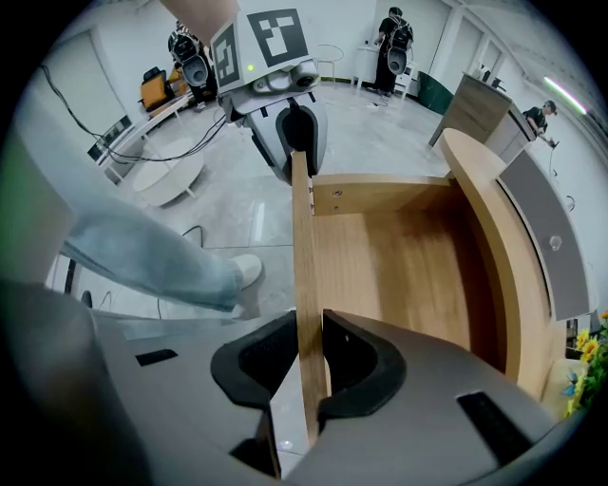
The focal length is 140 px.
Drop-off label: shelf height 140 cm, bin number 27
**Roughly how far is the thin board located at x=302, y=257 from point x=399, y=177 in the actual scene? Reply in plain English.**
From the thin board located at x=302, y=257 to point x=399, y=177 it is 17.9 centimeters.

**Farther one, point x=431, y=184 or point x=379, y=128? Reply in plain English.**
When point x=431, y=184 and point x=379, y=128 are compared by camera distance, the farther is point x=379, y=128.

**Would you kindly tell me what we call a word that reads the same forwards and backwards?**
A palindrome

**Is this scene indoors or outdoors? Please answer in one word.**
Indoors

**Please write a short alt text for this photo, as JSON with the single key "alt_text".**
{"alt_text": "Fisheye view of gripper jaws holding the edge of an open wooden drawer in a bright room"}

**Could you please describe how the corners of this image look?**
Dark, with a rounded fisheye border

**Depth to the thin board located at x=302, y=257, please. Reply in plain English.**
The thin board located at x=302, y=257 lies at roughly 11.0 centimeters from the camera.

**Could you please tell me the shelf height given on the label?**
140 cm

